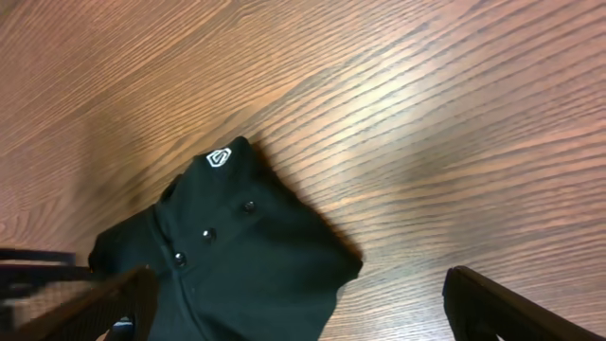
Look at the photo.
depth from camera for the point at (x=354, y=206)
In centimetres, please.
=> Close to 29.1 cm.
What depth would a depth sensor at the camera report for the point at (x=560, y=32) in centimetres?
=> Somewhere near 22.5 cm.
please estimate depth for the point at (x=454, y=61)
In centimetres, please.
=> The camera is 24.9 cm from the point at (x=454, y=61).
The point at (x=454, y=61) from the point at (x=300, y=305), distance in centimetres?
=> Estimated: 24.4 cm.
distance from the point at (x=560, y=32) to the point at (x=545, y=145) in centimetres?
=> It comes to 8.3 cm.
